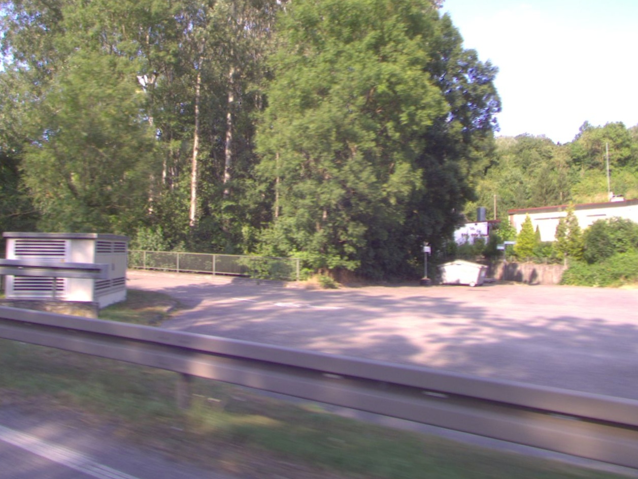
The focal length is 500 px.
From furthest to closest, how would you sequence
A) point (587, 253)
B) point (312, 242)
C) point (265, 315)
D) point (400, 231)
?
point (587, 253) → point (400, 231) → point (312, 242) → point (265, 315)

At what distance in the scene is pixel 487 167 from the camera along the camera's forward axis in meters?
28.3

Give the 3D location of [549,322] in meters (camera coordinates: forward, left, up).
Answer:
(13.73, -6.16, -2.14)

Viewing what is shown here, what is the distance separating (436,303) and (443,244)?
14.5m

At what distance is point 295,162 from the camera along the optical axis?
20.4 m

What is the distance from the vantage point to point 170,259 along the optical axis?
90.0ft

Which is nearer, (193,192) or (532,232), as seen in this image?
(193,192)

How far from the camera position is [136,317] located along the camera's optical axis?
428 inches

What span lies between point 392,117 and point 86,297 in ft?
50.3

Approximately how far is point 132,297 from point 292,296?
19.5 feet

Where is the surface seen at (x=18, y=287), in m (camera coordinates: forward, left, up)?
(11.50, 7.10, -1.10)

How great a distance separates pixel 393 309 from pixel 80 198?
397 inches

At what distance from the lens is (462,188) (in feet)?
93.2

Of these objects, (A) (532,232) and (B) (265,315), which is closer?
(B) (265,315)

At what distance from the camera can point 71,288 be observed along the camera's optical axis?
1160 cm

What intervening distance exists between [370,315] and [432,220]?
1499cm

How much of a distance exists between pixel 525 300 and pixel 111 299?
14883mm

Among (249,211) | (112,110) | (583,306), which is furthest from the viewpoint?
(249,211)

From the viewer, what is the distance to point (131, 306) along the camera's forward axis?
12.9 meters

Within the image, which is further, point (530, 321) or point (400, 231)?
point (400, 231)

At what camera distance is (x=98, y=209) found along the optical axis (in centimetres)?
1405

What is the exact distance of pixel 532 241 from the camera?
158 ft

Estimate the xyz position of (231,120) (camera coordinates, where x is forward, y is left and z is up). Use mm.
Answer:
(35892, 6434, 8333)
